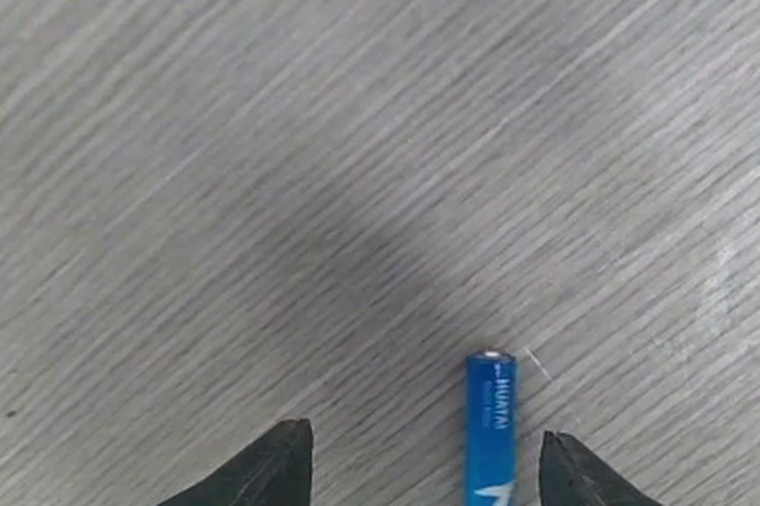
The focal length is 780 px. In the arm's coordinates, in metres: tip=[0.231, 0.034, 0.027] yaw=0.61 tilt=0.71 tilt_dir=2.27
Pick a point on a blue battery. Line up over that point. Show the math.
Blue battery: at (488, 370)
Going straight down, the gripper lands at: (430, 425)
Offset right in the image ≈ 0.013 m
Offset up in the image ≈ 0.013 m
Image right, in the arm's axes = (cos(yaw), sin(yaw)) = (cos(0.61), sin(0.61)) = (0.820, 0.573)
Image up, in the arm's axes = (-sin(yaw), cos(yaw)) = (-0.573, 0.820)
Move = offset right · image right + offset up · image up = 0.013 · (0.820, 0.573) + 0.013 · (-0.573, 0.820) = (0.003, 0.018) m
Goal = tip + move = (0.231, 0.034) + (0.003, 0.018) = (0.234, 0.052) m
Length of the move = √(0.003² + 0.018²) = 0.018 m
Lined up before moving (within 0.02 m)? 0.018 < 0.02, so yes
